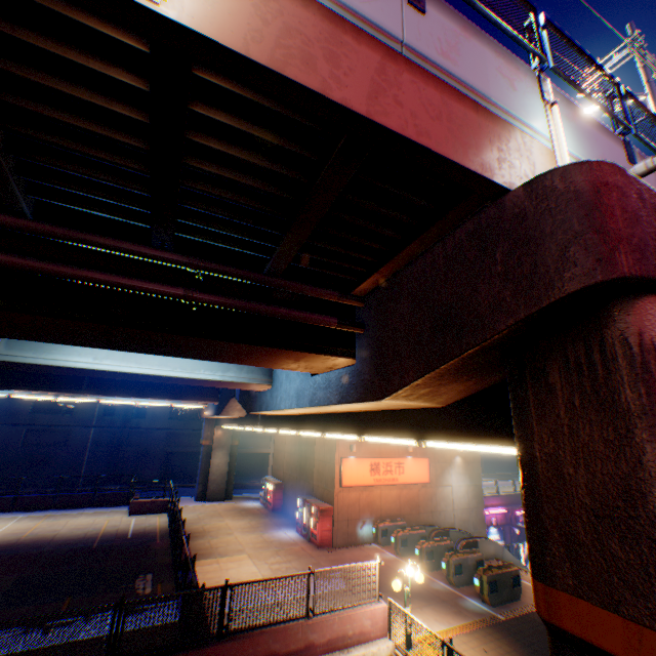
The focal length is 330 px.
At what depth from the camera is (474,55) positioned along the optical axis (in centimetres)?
427

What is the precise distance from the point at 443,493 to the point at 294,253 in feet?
75.0

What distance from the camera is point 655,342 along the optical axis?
306 centimetres

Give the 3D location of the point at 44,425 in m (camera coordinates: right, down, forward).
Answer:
(-28.27, 9.76, 32.72)

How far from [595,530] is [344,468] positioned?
696 inches

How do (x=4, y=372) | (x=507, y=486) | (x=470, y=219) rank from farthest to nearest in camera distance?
(x=507, y=486)
(x=4, y=372)
(x=470, y=219)

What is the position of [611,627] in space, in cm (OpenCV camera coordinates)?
(246, 260, 284)

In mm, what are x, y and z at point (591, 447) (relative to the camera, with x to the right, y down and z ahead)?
(2556, 1156, 3176)

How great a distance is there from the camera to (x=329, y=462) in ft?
66.0

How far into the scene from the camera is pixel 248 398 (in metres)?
13.8

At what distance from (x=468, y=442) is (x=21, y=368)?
38.9 feet

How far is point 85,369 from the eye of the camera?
9.12 meters

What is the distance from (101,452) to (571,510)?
43.4 meters

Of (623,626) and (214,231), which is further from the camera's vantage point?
(214,231)

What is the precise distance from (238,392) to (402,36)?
14.7 meters

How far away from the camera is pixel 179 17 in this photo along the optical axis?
241 cm

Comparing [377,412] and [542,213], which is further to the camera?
[377,412]

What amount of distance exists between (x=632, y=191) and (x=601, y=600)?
3.93m

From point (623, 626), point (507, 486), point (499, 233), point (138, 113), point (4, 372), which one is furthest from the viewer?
point (507, 486)

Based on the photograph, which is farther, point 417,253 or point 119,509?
point 119,509

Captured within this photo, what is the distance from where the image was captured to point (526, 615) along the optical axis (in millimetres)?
12070

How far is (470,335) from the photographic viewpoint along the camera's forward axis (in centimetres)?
401

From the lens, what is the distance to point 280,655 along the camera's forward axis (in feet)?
29.6
